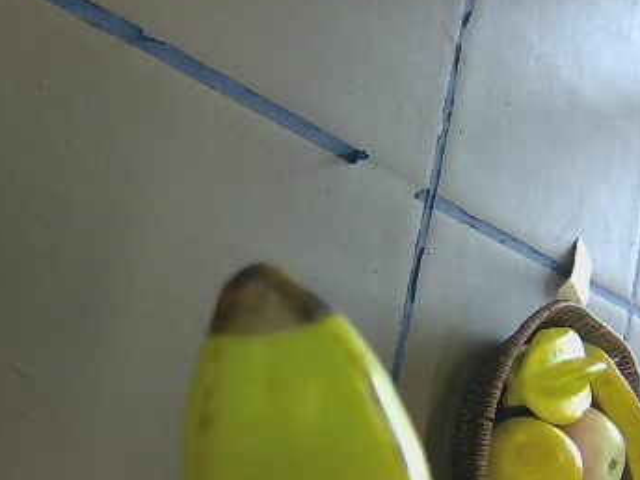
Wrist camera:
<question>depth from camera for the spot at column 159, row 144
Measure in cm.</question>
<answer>~42.3 cm</answer>
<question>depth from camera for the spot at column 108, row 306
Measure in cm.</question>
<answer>~40.6 cm</answer>
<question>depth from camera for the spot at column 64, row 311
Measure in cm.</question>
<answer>~38.7 cm</answer>
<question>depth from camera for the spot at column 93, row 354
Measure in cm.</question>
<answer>~40.1 cm</answer>
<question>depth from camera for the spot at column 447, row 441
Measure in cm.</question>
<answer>~64.6 cm</answer>
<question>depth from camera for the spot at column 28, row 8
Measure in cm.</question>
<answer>~36.3 cm</answer>
